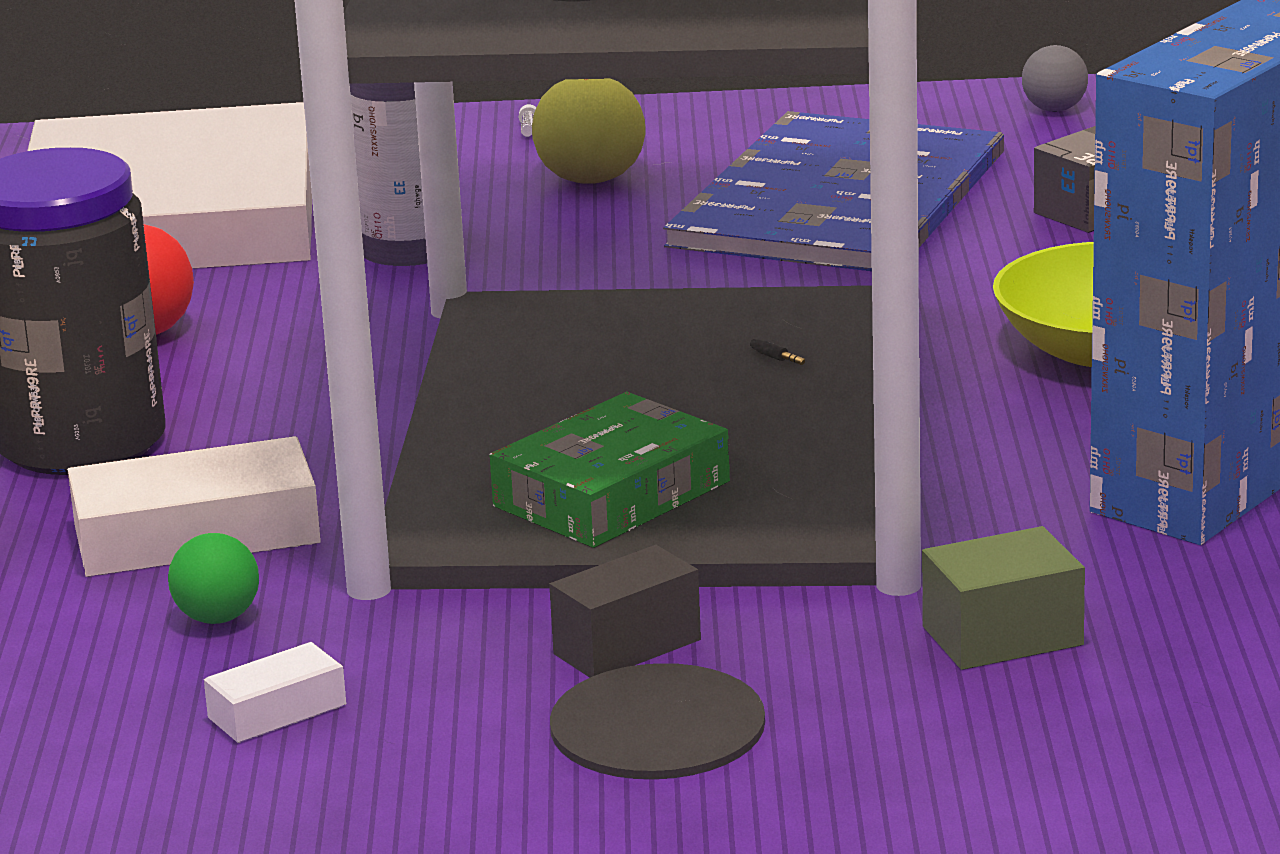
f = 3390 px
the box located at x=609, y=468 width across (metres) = 0.10
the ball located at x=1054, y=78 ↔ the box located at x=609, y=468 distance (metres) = 0.60
